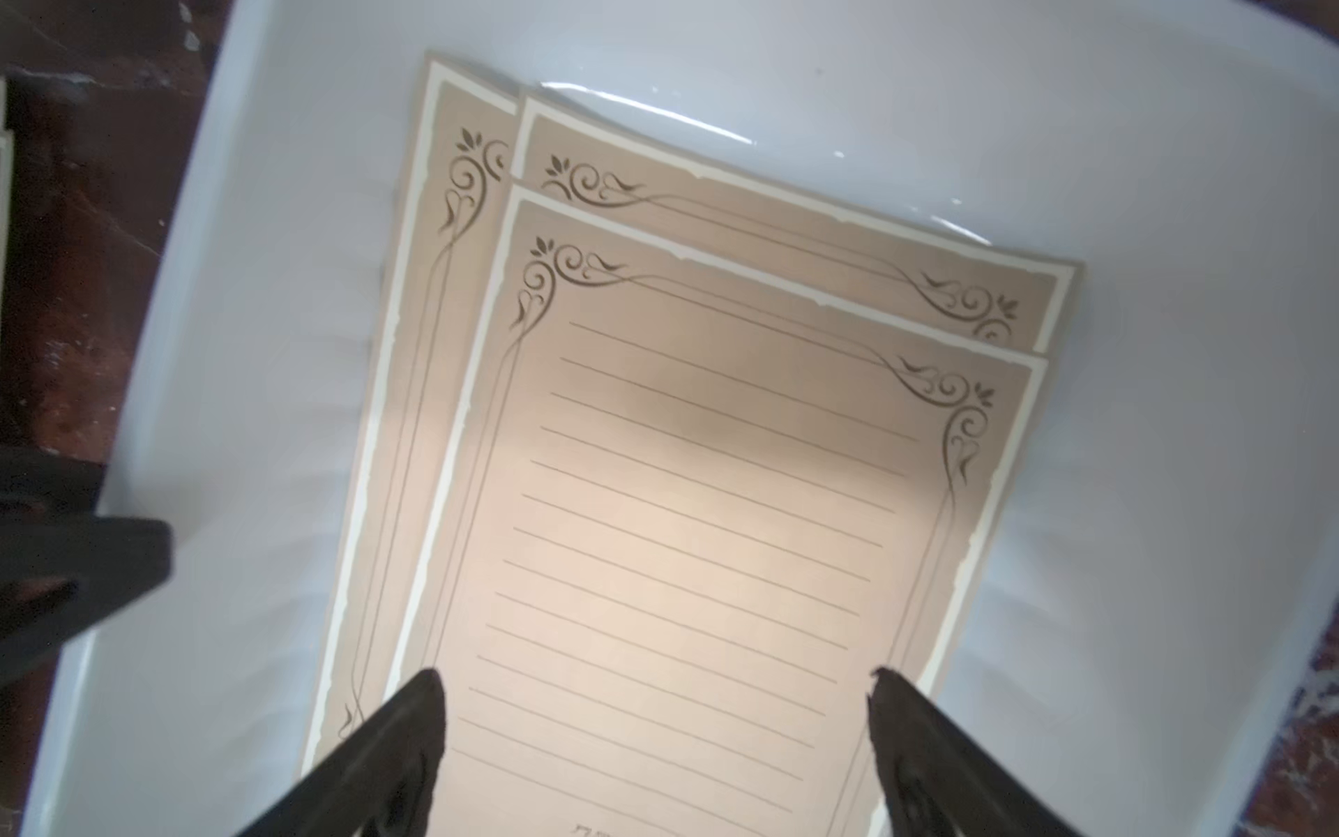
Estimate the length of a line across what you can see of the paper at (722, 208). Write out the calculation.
Actual size ~ 18.2 cm
Opposite edges: (517, 145), (1061, 313)
Size in the image = sqrt((1061 - 517)**2 + (313 - 145)**2) = 569 px
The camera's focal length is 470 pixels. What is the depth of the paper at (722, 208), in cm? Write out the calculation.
Depth = focal length * actual size / size in the image = 470 * 18.2 / 569 = 15.0 cm
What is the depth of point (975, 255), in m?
0.151
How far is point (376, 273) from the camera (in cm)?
15.3
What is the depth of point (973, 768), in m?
0.067
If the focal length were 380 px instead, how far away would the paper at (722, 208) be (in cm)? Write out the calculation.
Depth = focal length * actual size / size in the image = 380 * 18.2 / 569 = 12.2 cm
